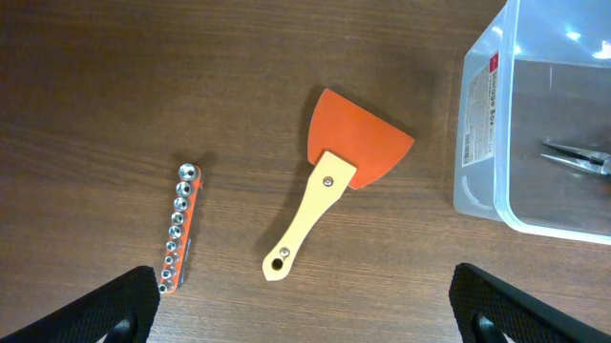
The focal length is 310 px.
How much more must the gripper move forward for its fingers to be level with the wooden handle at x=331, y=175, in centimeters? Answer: 18.5
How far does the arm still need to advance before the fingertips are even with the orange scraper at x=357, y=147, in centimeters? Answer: 20.0
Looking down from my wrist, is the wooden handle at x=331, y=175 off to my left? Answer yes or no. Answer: no
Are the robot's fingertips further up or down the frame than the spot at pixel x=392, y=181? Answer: down
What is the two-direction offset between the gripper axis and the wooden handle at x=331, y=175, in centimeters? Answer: right: 2.4, then down: 5.7
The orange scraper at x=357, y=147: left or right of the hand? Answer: right
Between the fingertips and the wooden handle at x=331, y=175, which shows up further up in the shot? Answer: the wooden handle at x=331, y=175
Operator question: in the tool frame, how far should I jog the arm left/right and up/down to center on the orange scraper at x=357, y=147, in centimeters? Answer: right: 4.9, then down: 3.5
